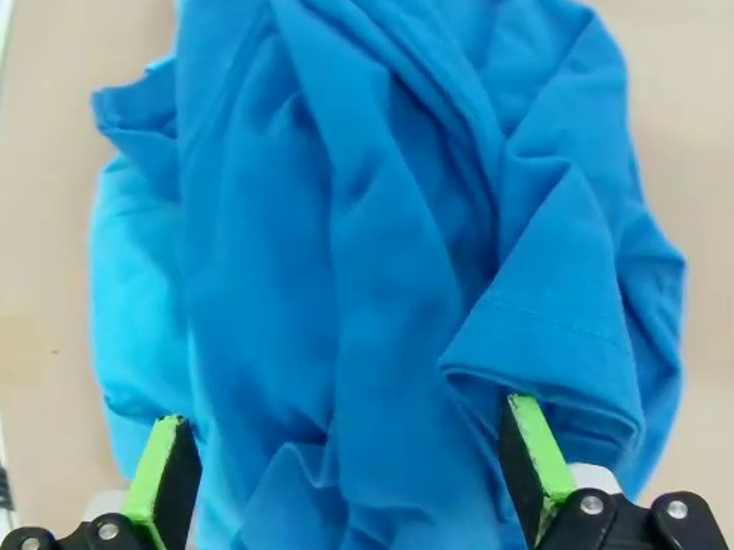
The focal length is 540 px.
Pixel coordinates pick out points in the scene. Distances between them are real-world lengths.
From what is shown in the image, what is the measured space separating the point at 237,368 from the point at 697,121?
290mm

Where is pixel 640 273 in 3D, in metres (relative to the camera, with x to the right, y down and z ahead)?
(0.121, -0.001, 0.220)

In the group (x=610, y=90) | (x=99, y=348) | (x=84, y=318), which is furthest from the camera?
(x=84, y=318)

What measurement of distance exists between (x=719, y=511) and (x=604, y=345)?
224 millimetres

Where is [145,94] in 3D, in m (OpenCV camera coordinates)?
(-0.114, -0.093, 0.252)

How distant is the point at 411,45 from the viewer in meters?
0.174

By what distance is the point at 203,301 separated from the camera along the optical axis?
0.681 ft

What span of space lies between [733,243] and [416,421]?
0.771 feet

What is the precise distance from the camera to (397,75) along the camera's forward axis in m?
0.178

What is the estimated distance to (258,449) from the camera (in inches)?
8.11

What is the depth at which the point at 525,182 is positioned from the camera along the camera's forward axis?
0.168 m

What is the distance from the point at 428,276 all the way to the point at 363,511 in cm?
8.9

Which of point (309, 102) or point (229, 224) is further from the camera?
point (229, 224)

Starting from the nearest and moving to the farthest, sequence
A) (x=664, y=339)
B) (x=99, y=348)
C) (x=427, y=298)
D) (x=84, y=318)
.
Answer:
(x=427, y=298) < (x=664, y=339) < (x=99, y=348) < (x=84, y=318)

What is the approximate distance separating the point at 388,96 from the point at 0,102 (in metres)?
0.277

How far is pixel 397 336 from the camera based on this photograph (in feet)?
0.552

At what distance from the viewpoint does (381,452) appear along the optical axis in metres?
0.168

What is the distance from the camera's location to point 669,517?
0.266ft

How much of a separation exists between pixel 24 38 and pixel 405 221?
1.018ft

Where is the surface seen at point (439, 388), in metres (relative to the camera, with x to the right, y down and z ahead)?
(0.023, 0.035, 0.166)

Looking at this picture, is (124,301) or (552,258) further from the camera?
(124,301)

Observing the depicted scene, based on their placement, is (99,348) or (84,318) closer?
(99,348)

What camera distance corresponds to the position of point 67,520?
264 millimetres
